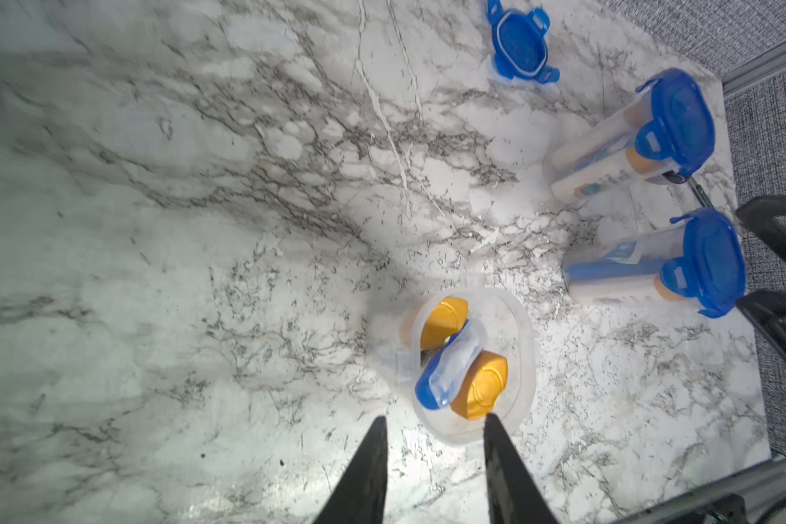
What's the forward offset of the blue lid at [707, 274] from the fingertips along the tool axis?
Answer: approx. 15.7 centimetres
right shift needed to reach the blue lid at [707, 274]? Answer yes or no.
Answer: yes
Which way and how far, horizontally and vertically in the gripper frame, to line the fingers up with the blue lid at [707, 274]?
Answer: right 22.9 centimetres, down 3.9 centimetres
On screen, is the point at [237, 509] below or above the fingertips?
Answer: below
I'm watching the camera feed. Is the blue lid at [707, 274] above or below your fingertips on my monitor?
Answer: above
